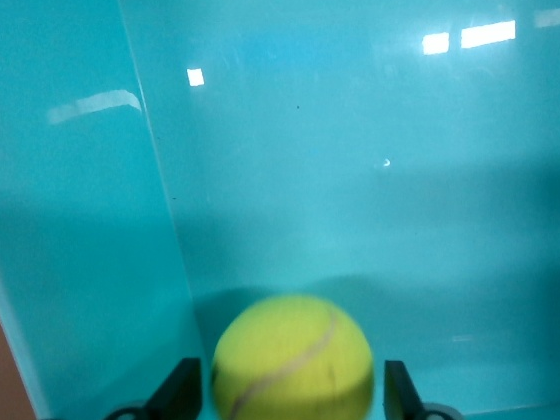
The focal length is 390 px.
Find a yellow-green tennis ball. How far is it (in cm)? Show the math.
Location: (292, 378)
Edges: (212, 382), (372, 382)
Size in the image = 372 − 212 = 160 px
True size ≈ 6.7 cm
Distance = focal length × true size / size in the image = 390 × 6.7 / 160 = 16.3 cm
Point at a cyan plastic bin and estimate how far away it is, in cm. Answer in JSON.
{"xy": [416, 160], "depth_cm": 19.3}
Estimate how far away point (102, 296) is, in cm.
14.0
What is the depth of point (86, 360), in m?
0.129
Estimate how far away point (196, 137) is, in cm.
18.9
